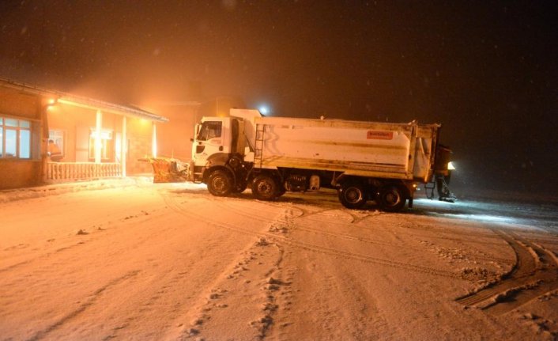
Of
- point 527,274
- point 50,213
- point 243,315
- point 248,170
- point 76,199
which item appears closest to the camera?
point 243,315

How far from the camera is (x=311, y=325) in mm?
3541

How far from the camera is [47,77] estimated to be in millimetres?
17094

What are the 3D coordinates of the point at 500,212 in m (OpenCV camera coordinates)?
(8.68, 1.64, 14.38)

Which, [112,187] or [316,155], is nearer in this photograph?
[316,155]

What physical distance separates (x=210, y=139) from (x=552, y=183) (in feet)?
127

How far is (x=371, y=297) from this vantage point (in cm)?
441

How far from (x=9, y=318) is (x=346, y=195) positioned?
425 inches

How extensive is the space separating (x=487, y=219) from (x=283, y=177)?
22.9 ft

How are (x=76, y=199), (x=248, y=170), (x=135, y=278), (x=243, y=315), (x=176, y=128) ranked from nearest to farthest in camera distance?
(x=243, y=315), (x=135, y=278), (x=76, y=199), (x=248, y=170), (x=176, y=128)

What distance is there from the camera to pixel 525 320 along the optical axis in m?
3.98

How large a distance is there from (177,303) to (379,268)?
316 cm

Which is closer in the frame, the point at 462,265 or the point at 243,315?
the point at 243,315

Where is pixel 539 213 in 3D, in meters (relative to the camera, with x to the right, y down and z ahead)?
(10.63, 1.74, 15.00)

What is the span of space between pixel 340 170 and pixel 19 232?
30.8ft

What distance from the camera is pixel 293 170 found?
1364 cm

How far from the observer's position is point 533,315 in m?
4.16

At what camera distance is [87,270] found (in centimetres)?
475

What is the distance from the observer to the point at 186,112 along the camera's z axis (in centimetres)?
3272

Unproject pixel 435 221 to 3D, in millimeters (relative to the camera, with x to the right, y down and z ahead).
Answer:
(4580, 1507, 10781)

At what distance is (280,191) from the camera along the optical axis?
13.8 metres

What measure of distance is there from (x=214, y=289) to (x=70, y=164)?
13542mm
